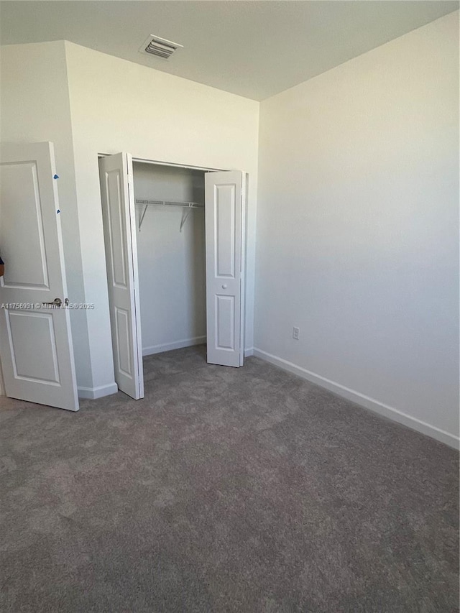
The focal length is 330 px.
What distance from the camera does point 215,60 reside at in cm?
273

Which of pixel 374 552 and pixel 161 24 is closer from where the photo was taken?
pixel 374 552

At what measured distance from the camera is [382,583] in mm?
1493

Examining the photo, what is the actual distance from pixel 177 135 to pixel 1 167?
1.52m

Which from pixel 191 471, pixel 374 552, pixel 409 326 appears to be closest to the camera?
pixel 374 552

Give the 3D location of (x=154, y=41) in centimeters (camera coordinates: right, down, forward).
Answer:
(-56, -196, 246)

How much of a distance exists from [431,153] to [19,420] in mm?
3732

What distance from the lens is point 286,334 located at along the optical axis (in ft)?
12.2

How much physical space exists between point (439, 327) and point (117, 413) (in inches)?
103

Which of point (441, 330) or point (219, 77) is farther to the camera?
point (219, 77)

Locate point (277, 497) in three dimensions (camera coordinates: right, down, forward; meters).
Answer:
(0.28, 1.13, 1.96)

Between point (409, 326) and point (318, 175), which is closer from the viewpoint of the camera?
point (409, 326)

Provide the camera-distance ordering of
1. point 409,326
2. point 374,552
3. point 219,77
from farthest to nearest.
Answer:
point 219,77 > point 409,326 > point 374,552

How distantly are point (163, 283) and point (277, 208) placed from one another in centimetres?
167

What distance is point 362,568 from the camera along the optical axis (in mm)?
1560

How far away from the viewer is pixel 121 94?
280cm

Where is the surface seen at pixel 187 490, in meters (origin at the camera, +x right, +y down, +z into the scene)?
(-0.26, 1.11, 2.01)

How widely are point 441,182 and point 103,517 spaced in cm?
297

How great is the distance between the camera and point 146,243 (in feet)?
13.1

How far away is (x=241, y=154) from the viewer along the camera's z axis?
12.0 feet

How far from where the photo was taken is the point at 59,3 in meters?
2.06

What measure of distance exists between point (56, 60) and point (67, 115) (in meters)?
0.39

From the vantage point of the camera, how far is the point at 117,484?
205 centimetres
